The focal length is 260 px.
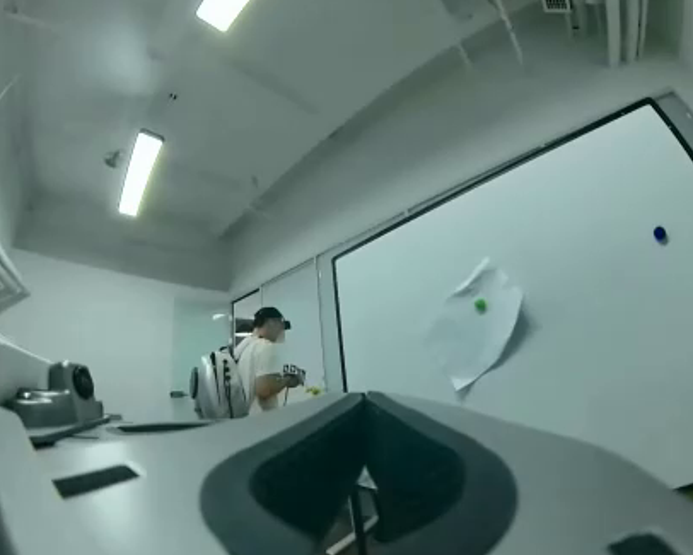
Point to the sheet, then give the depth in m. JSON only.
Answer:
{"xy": [487, 327], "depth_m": 0.602}

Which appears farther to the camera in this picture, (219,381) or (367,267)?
(219,381)

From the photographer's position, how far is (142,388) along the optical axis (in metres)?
2.663

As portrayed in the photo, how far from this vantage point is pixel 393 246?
869 millimetres

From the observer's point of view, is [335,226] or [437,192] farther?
[335,226]

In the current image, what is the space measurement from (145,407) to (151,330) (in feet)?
3.179

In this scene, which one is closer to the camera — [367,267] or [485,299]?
[485,299]

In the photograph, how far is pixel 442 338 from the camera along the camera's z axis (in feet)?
2.250

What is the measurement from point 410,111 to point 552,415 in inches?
95.89

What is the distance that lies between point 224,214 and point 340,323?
304.5cm

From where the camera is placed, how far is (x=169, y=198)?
2.825 meters

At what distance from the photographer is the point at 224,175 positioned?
264.7cm

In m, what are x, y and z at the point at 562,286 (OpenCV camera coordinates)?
(0.498, 0.025, 0.484)

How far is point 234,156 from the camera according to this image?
2427 mm

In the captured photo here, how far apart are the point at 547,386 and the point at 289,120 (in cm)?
256.9

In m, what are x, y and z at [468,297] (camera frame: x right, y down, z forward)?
(0.328, 0.058, 0.650)

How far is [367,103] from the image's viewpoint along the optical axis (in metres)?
2.024

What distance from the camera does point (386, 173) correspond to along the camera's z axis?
2142 millimetres

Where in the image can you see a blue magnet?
[658, 234]
